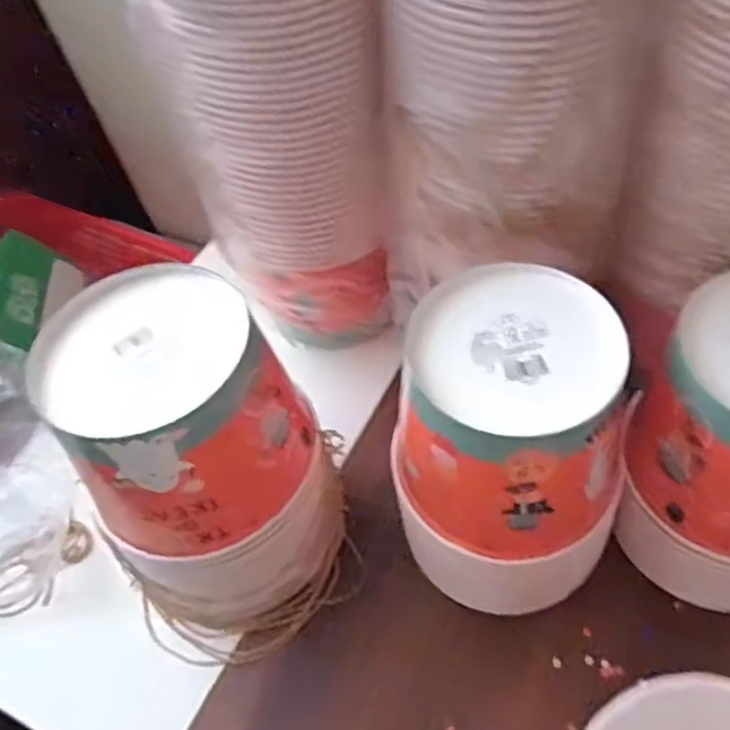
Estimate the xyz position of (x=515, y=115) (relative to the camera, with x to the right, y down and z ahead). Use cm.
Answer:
(9.3, -15.3, 42.6)

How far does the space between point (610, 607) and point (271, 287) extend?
1.274 feet

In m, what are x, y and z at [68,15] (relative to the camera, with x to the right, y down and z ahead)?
(-0.427, -0.505, 1.034)

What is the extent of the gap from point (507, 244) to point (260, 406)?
8.14 inches

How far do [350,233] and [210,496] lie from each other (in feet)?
0.833

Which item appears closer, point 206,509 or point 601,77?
point 601,77

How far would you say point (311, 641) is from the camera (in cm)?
57.1

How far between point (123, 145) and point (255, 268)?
2.180 feet

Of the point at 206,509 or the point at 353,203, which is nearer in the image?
the point at 206,509

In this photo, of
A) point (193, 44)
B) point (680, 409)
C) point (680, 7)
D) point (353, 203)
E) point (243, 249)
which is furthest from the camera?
point (243, 249)

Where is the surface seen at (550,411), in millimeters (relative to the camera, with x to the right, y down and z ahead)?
(105, 26, 405)

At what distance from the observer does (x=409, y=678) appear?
1.787ft

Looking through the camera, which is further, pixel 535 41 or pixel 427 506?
pixel 427 506

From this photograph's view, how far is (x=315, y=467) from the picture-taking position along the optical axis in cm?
54.0

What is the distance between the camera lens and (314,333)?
71.9cm

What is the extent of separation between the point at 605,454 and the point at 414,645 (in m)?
0.224

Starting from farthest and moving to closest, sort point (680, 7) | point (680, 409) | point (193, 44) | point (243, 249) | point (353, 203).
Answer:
point (243, 249), point (353, 203), point (193, 44), point (680, 409), point (680, 7)

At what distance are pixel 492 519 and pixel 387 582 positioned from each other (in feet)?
0.532

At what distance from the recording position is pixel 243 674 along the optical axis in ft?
1.845

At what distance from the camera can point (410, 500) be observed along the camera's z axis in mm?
515

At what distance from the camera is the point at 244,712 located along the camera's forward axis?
0.552m

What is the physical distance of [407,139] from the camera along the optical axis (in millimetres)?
521

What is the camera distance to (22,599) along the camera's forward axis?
618 mm
